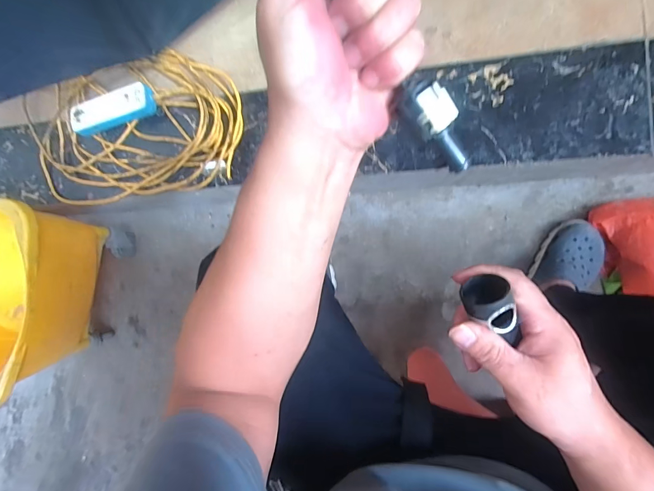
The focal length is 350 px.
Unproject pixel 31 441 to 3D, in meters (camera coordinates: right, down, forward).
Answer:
(-0.918, 0.608, 1.096)

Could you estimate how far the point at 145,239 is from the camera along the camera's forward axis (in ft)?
3.28

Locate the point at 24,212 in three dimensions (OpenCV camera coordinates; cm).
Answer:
(-55.4, -6.0, 64.8)

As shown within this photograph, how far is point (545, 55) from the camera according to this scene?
656 millimetres

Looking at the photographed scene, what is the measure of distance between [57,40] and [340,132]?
2.320 ft

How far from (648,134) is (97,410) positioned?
1.48 m

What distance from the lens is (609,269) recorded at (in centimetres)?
72.7

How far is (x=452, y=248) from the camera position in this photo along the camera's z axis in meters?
0.82

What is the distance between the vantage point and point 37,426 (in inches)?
42.78

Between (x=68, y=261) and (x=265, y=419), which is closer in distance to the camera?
(x=265, y=419)

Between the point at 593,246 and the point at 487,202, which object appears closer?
the point at 593,246

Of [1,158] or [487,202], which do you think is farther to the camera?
[1,158]

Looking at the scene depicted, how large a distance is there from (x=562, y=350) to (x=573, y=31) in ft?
2.29

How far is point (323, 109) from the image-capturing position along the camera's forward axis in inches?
7.51

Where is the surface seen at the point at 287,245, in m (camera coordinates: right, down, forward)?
(-0.026, 0.000, 0.230)

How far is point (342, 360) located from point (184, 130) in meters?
0.66

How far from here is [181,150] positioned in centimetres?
78.7

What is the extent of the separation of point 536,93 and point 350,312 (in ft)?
1.93

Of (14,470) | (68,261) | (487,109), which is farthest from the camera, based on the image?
(14,470)

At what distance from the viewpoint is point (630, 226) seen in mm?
674

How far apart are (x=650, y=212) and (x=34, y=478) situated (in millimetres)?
1752

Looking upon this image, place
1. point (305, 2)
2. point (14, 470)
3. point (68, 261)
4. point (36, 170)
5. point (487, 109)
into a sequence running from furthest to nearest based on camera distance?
point (14, 470) > point (36, 170) > point (68, 261) > point (487, 109) > point (305, 2)

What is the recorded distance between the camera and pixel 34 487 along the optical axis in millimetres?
1098
